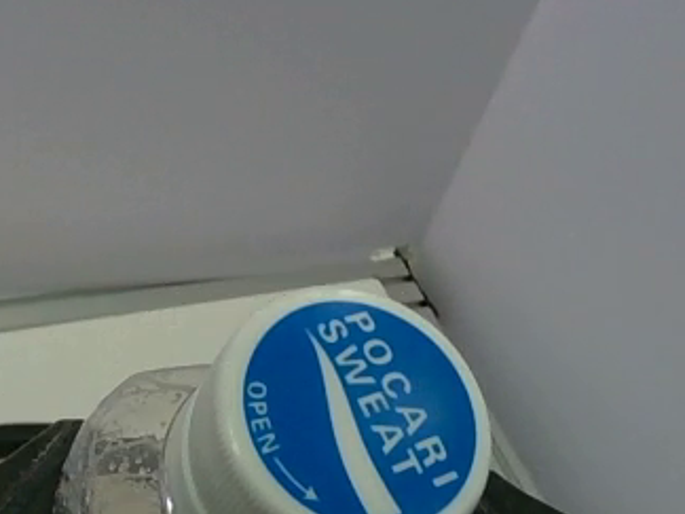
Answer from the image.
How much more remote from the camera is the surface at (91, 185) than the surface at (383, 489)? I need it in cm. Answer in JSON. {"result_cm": 48}
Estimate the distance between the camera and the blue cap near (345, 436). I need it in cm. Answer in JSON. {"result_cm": 8}
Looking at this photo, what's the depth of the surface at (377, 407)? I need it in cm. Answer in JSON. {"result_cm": 9}
